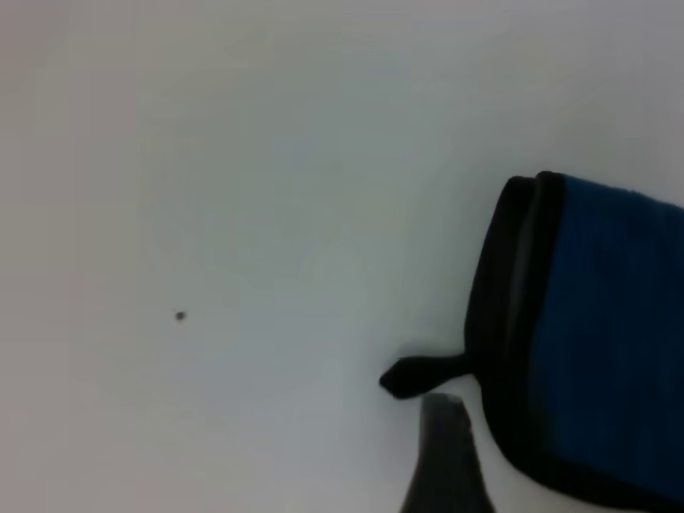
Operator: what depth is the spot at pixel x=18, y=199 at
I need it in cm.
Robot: 28.8 cm
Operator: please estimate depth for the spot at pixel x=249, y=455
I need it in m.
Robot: 0.261 m
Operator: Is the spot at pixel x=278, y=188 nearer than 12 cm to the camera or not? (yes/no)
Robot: no
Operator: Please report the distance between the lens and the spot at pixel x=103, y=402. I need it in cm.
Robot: 26.9 cm
